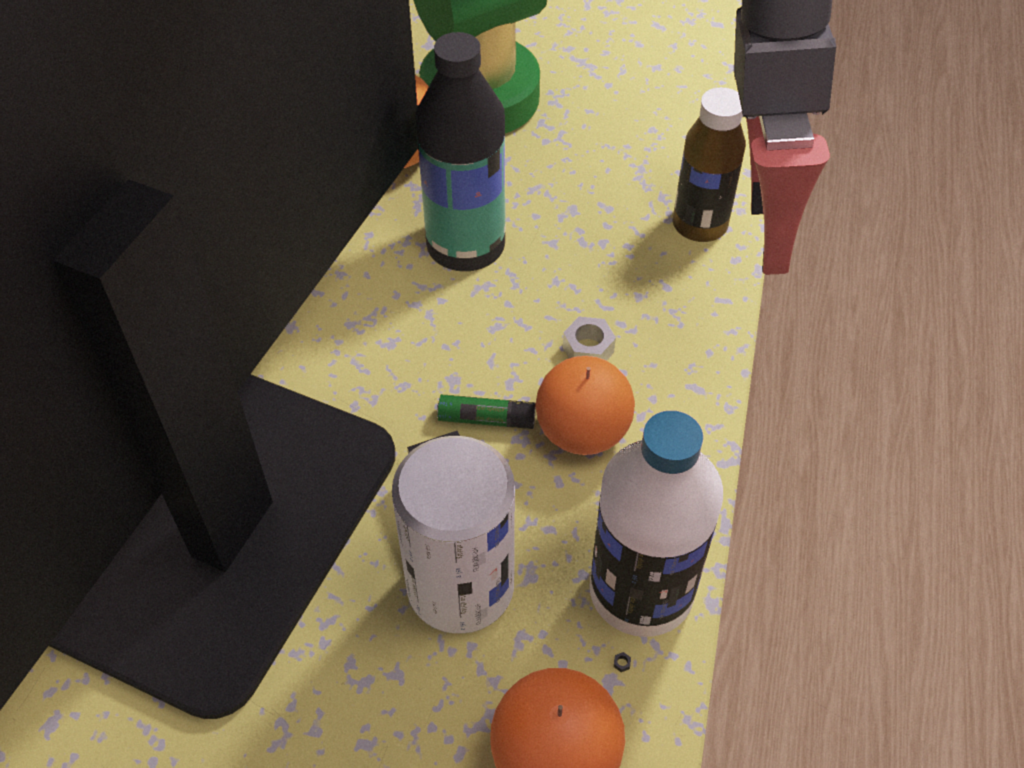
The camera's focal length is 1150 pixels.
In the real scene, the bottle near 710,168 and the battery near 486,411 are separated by 24 cm, point to point.
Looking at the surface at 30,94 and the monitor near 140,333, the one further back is the monitor near 140,333.
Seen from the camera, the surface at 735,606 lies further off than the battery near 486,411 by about 78 cm.
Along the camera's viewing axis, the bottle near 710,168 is 83 cm out.
